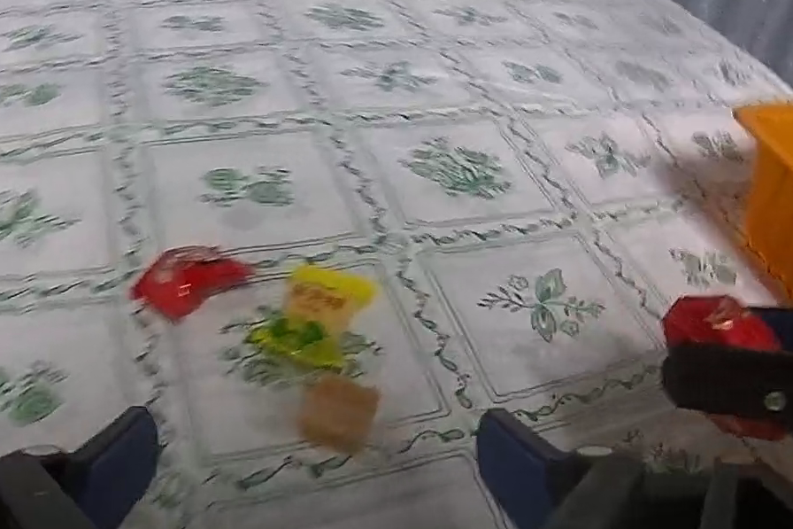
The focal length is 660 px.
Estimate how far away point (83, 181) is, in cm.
27.3
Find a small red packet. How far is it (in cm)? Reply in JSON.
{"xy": [182, 278], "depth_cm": 22.5}
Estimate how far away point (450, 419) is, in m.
0.21
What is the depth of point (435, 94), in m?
0.35
